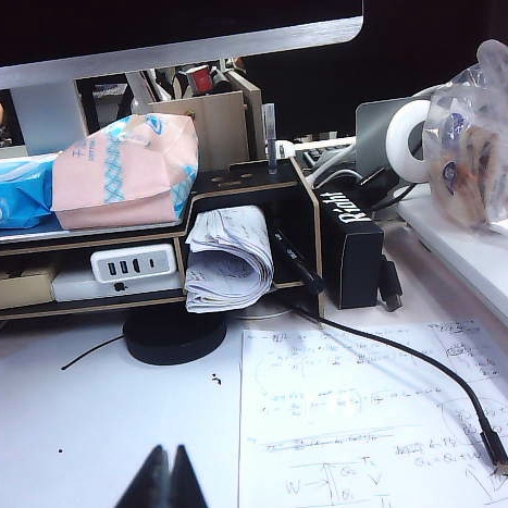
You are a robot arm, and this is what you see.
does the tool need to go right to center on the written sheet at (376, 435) yep
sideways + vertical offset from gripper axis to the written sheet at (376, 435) 114 millimetres right and 200 millimetres down.
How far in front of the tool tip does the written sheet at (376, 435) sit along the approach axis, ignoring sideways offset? 168 millimetres forward.
